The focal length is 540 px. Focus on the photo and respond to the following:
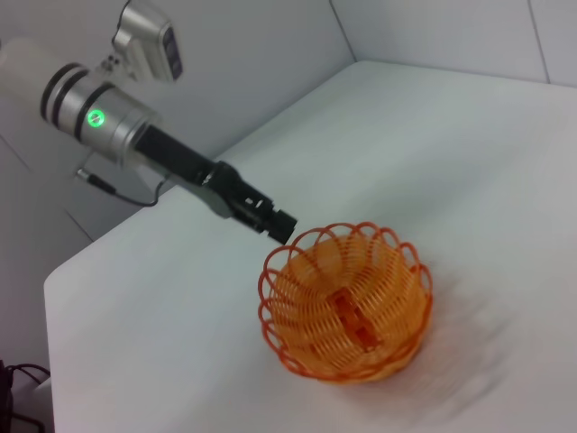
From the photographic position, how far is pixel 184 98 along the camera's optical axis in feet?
2.889

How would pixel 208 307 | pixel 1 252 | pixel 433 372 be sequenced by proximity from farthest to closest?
1. pixel 1 252
2. pixel 208 307
3. pixel 433 372

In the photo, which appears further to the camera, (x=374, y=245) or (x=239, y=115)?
(x=239, y=115)

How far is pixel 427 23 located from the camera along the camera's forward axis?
0.765 meters

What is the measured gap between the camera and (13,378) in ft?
3.480

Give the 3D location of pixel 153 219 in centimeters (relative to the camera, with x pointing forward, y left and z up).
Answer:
(87.7, 22.6, -0.3)

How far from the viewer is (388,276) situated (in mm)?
486

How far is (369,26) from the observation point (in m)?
0.898

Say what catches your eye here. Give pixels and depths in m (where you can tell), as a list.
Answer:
- pale grey wall [271,54]: 0.933 m
- black cable [29,365]

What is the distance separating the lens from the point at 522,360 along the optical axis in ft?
1.308

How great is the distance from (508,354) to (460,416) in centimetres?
6.0

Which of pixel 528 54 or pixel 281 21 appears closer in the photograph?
pixel 528 54

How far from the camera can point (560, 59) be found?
1.988ft

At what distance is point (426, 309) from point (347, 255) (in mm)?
98

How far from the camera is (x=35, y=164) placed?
3.840ft

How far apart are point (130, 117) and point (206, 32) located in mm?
462

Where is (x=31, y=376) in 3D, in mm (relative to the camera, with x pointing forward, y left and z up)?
(1093, 522, -315)

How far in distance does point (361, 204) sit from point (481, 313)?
226 mm
